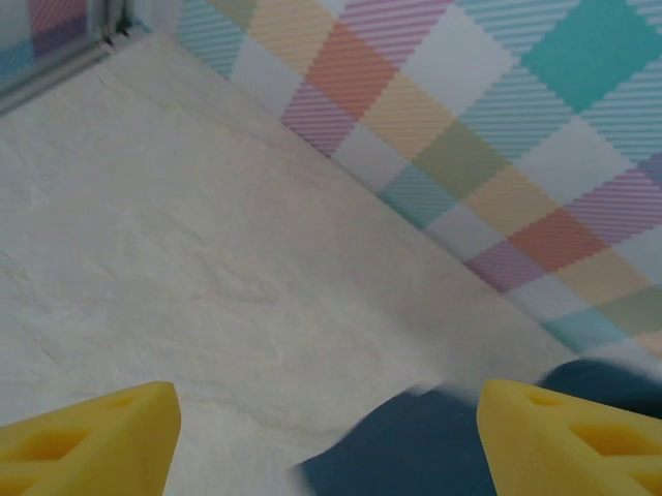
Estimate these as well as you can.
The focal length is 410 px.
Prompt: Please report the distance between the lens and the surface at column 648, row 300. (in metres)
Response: 0.551

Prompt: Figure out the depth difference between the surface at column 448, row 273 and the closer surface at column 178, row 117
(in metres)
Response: 0.108

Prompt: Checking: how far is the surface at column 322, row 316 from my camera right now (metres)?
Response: 0.464

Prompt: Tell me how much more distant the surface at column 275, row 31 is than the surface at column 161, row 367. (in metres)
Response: 0.119

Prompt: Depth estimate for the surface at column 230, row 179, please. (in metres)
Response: 0.486

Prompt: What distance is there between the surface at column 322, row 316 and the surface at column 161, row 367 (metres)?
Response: 0.178

